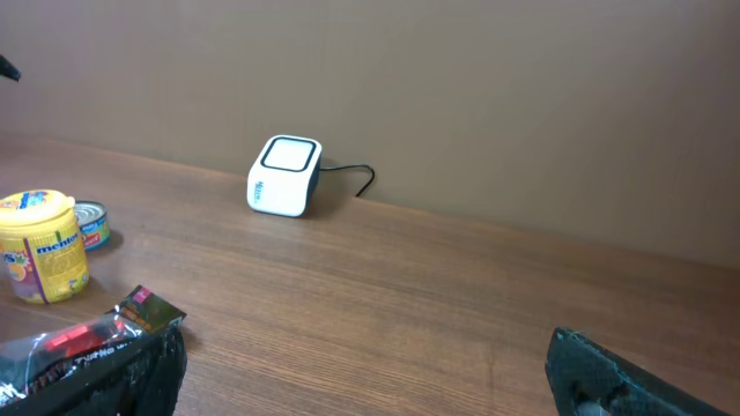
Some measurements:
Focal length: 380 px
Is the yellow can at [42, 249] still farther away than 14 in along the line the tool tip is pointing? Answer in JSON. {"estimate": false}
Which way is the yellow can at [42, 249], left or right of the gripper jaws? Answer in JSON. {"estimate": "left"}
